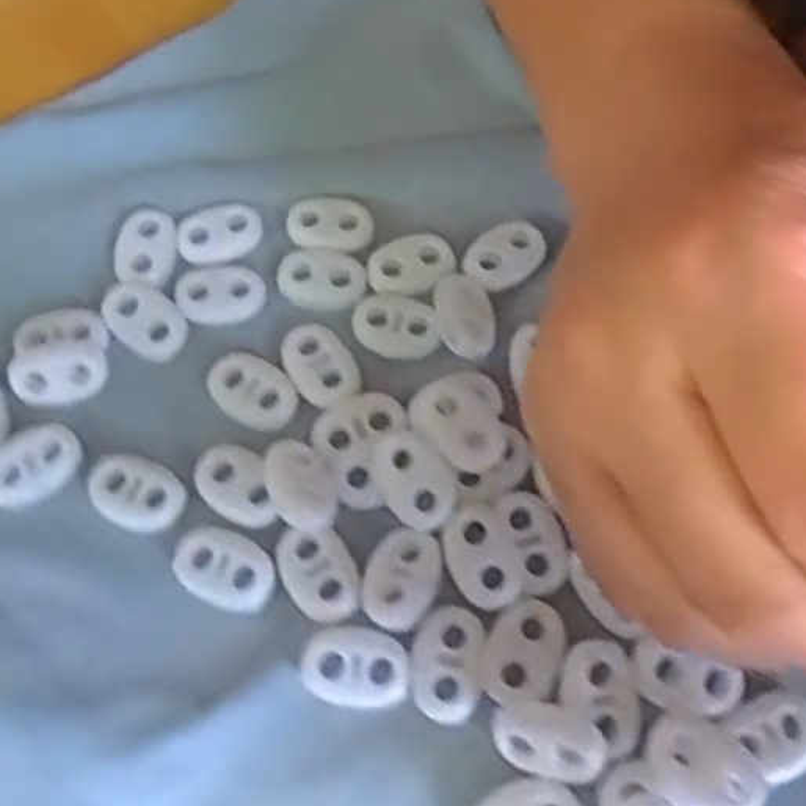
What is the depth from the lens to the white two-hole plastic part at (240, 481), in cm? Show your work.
Opposite edges: (238, 445), (238, 525)
True size parallel to the image plane ≈ 1.8 cm
Size in pixels = 525 - 445 = 80 px
Focal length ≈ 990 px
Distance from the camera = focal length × true size / size in pixels = 990 × 1.8 / 80 = 22.3 cm
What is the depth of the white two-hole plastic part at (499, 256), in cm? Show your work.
Opposite edges: (469, 277), (543, 232)
True size parallel to the image plane ≈ 2.2 cm
Size in pixels = √((543 - 469)² + (277 - 232)²) = 87 px
Distance from the camera = focal length × true size / size in pixels = 990 × 2.2 / 87 = 25.0 cm
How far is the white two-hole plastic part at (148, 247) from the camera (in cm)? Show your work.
Opposite edges: (146, 208), (146, 284)
True size parallel to the image plane ≈ 2.0 cm
Size in pixels = 284 - 208 = 76 px
Distance from the camera = focal length × true size / size in pixels = 990 × 2.0 / 76 = 26.1 cm
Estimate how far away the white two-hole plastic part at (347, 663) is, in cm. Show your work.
Opposite edges: (299, 667), (409, 667)
True size parallel to the image plane ≈ 2.3 cm
Size in pixels = 409 - 299 = 110 px
Distance from the camera = focal length × true size / size in pixels = 990 × 2.3 / 110 = 20.7 cm
